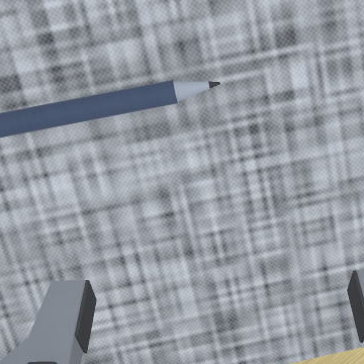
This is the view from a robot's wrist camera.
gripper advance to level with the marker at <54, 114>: 10.4 cm.
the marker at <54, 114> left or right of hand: Left.
